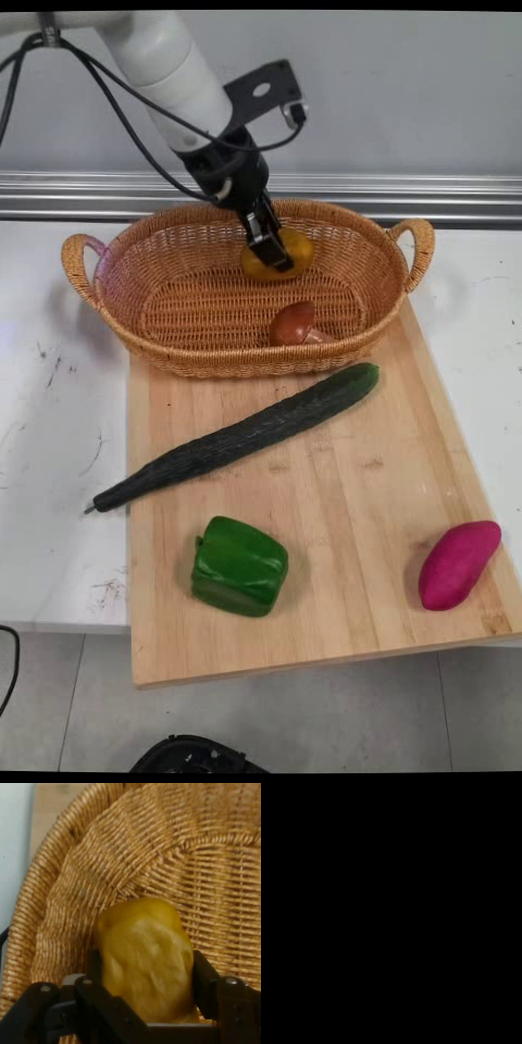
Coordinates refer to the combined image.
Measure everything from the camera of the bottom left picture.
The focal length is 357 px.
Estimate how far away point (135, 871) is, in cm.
23.6
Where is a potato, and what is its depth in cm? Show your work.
Location: (148, 951)
Edges: (102, 965), (193, 957)
Size in pixels = sqrt((193 - 102)^2 + (965 - 957)^2) = 91 px
Actual size ≈ 4.1 cm
Depth = focal length * actual size / size in pixels = 357 * 4.1 / 91 = 16.1 cm
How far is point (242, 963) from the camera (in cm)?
22.7
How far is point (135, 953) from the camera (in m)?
0.162
